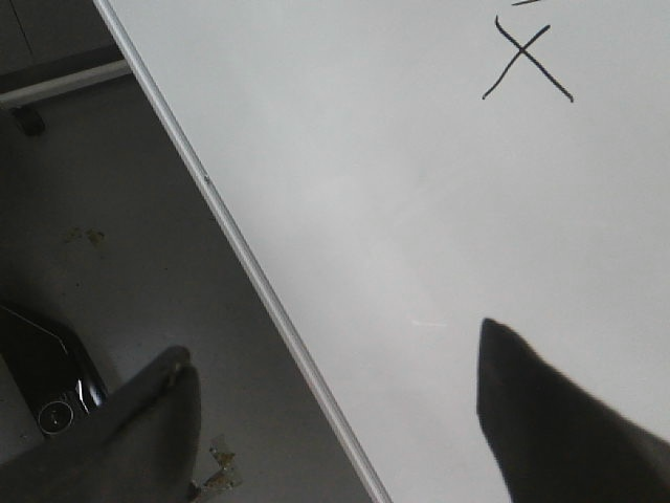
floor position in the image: [127, 230]
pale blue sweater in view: no
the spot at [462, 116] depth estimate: 0.313 m
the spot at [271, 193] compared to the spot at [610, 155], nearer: the spot at [610, 155]
